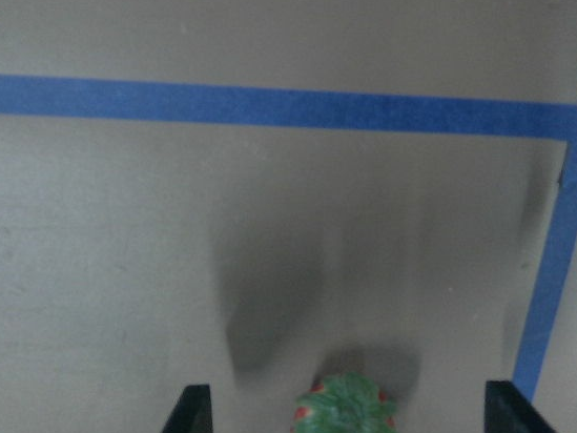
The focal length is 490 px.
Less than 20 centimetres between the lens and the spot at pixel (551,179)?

yes

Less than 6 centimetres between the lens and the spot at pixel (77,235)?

no

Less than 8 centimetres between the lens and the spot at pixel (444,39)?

no

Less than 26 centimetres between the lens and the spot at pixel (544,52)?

yes

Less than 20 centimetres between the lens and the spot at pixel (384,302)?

yes

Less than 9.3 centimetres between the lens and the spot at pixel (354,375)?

no

